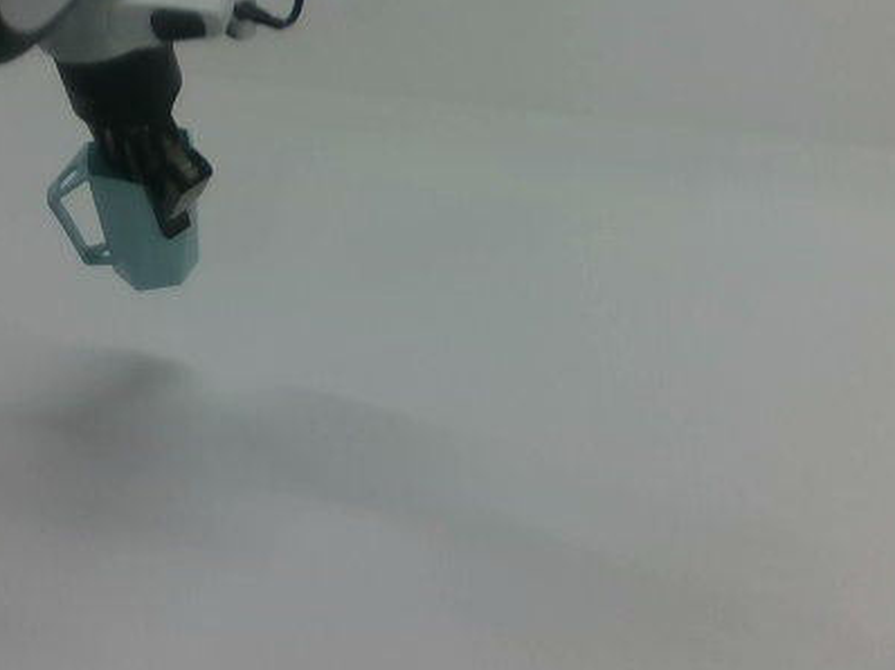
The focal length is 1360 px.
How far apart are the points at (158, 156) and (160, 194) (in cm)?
4.9
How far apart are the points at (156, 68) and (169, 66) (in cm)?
1.4
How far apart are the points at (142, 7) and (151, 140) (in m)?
0.107
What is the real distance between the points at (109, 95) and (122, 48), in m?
0.041
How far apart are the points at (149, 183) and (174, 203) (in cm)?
2.4
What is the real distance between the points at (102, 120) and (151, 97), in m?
0.035
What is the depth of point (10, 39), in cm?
71.0
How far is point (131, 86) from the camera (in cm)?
84.2
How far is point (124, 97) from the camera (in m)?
0.846
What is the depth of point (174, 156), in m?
0.874
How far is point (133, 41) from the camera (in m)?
0.811
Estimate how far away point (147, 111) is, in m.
0.858
